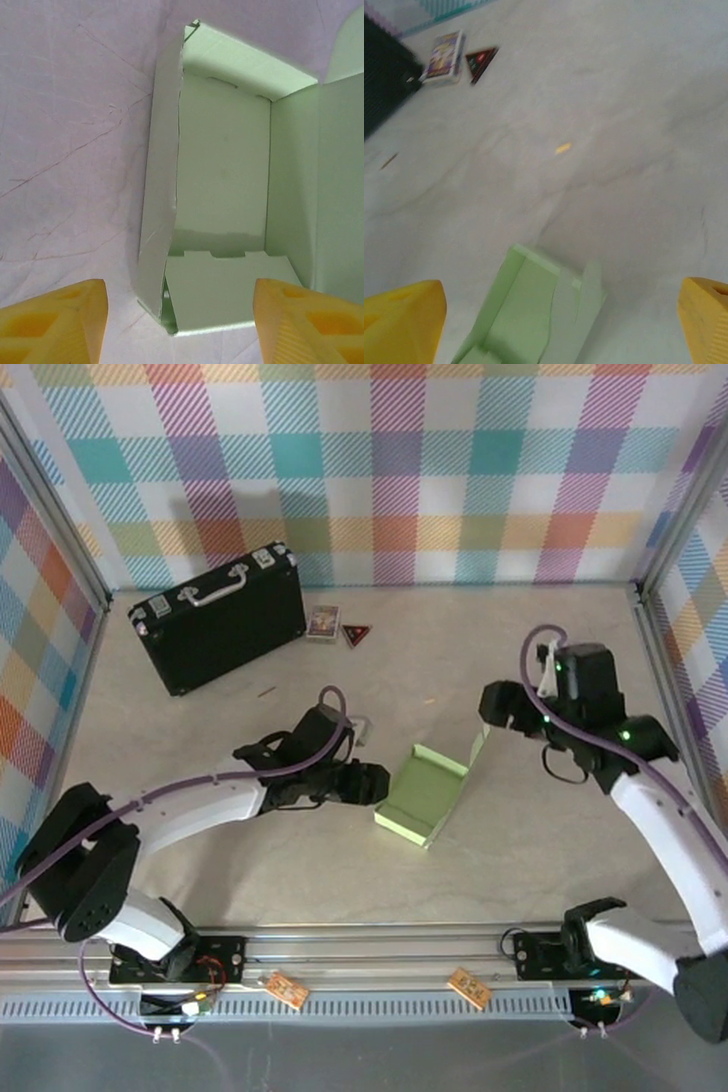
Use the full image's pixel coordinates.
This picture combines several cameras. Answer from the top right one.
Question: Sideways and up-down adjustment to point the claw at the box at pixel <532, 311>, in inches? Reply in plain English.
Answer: Translate 1.1 in to the left and 7.8 in down.

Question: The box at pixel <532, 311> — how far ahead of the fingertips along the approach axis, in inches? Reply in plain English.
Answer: 6.4 in along the approach axis.

